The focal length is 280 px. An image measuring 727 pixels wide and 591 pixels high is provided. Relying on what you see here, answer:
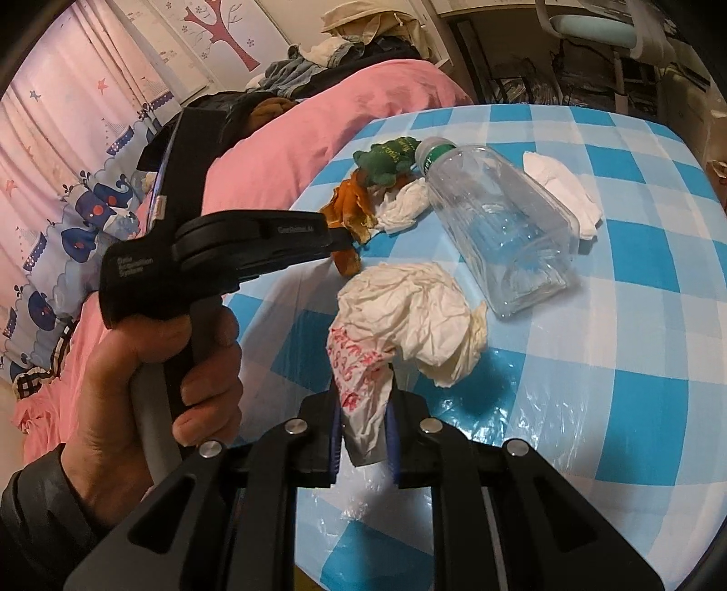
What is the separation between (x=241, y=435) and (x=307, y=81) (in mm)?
965

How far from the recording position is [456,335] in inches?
3.39

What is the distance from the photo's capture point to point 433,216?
0.713 ft

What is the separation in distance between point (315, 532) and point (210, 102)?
1257 mm

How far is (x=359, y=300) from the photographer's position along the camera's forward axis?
0.104 metres

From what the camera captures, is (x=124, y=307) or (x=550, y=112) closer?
(x=124, y=307)

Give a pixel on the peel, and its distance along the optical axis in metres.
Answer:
(350, 205), 0.233 metres

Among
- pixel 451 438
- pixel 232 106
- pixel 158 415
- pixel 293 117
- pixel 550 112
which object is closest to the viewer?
pixel 451 438

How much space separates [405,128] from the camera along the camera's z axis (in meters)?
0.332

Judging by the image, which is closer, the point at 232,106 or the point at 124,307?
the point at 124,307

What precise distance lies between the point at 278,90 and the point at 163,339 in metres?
1.023

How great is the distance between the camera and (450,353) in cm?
8.6

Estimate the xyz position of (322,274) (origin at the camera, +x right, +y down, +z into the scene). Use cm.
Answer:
(-3.5, -2.7, 23.6)

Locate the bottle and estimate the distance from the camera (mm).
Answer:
(500,214), 126 mm

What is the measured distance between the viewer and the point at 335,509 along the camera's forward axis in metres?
0.124

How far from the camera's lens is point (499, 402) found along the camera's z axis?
12.3 centimetres

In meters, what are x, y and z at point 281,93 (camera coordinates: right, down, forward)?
(-0.283, -0.723, 0.723)

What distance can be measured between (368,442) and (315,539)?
9.4 cm

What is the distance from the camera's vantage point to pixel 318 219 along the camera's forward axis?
131mm
